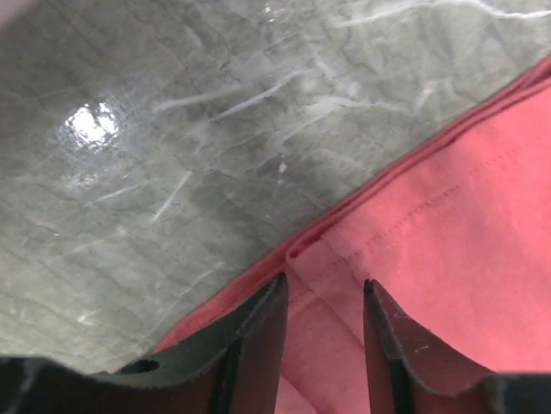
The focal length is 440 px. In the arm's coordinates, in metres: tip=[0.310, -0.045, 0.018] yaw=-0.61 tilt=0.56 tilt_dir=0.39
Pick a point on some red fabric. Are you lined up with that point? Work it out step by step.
Red fabric: at (501, 235)
Going straight down, the gripper lands at: (320, 280)
Gap right in the image ≈ 0.069 m
Gap up in the image ≈ 0.011 m
Image right, in the arm's axes = (cos(yaw), sin(yaw)) = (cos(-0.61), sin(-0.61)) = (0.820, -0.573)
Image up, in the arm's axes = (-sin(yaw), cos(yaw)) = (0.573, 0.820)
Move = gap right × image right + gap up × image up = 0.069 × (0.820, -0.573) + 0.011 × (0.573, 0.820) = (0.063, -0.031) m
Target = tip + move = (0.310, -0.045) + (0.063, -0.031) = (0.373, -0.076) m
Length of the move = √(0.063² + (-0.031)²) = 0.070 m
Lined up (within 0.02 m)? 0.070 ≥ 0.02, so no
